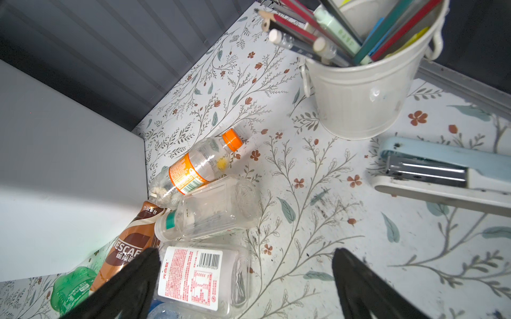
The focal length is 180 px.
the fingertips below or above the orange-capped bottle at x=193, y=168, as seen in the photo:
below
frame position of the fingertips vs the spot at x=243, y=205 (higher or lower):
lower
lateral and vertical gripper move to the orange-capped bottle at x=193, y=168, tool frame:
left by 7.2 centimetres, then down by 4.3 centimetres
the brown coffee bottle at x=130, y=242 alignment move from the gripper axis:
left by 17.3 centimetres, then down by 14.5 centimetres
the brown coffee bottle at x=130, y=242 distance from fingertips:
25.9 centimetres
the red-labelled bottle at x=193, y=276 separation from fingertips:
14.9 centimetres
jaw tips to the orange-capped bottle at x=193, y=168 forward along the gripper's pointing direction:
16.0 centimetres
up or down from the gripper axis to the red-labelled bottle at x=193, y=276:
down
